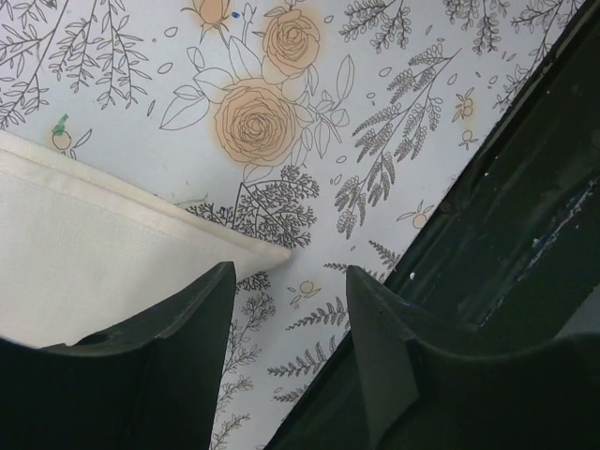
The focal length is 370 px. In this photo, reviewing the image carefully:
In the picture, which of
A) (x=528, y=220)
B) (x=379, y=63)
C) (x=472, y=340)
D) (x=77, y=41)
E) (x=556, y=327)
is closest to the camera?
(x=472, y=340)

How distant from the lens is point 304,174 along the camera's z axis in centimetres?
18.9

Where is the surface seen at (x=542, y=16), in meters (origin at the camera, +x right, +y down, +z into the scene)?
(0.129, -0.109, 0.187)

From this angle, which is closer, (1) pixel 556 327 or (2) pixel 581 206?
(2) pixel 581 206

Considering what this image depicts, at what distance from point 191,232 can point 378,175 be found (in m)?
0.10

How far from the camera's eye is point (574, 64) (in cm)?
19.8

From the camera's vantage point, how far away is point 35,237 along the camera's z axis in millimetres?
175

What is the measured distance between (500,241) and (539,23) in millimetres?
118

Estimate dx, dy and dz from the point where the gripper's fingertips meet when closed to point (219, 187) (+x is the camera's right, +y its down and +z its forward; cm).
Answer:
(-3.5, -3.8, 3.4)

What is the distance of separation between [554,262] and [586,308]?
48 mm

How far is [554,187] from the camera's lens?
21.6 cm

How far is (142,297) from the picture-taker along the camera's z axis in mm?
191

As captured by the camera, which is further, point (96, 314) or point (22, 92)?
point (96, 314)

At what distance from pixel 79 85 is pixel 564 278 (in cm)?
29.6

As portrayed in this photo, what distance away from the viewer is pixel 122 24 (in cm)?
15.8

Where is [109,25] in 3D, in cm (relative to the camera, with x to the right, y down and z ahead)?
(-7.9, -8.8, 15.7)

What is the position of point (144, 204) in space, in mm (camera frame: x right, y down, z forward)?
(-72, -12, 179)

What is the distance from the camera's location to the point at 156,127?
0.561 ft

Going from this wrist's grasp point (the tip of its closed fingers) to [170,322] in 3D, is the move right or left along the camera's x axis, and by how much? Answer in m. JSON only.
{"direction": "left", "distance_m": 0.027}

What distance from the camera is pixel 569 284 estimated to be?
237 millimetres

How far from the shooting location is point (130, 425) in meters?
0.06

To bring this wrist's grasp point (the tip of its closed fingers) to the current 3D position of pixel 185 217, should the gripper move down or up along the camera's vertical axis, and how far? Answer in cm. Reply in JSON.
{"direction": "up", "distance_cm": 2.4}

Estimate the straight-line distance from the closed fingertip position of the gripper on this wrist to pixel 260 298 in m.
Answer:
0.06

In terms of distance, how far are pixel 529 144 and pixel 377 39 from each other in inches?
4.21

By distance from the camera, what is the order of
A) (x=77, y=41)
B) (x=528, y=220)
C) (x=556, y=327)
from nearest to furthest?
(x=77, y=41)
(x=528, y=220)
(x=556, y=327)

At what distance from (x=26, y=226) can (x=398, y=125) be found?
19.0cm
